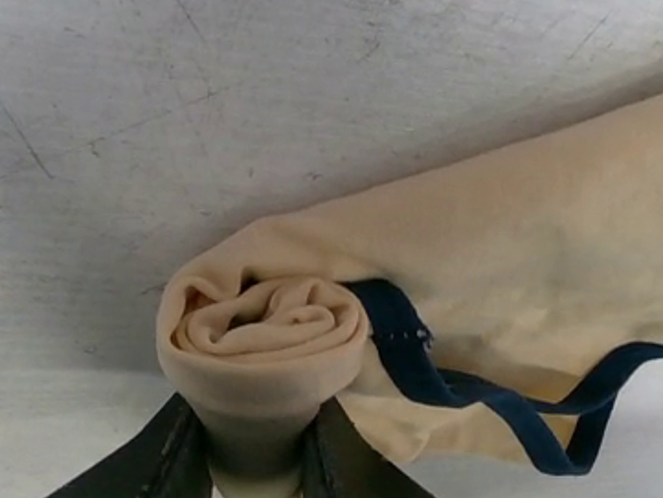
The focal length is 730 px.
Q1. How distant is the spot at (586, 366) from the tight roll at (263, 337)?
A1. 90 mm

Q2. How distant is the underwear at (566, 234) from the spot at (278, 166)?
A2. 52 mm

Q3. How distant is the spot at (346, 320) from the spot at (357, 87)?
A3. 37 mm

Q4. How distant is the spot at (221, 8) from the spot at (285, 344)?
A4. 50 mm

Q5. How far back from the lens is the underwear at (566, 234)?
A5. 128 mm

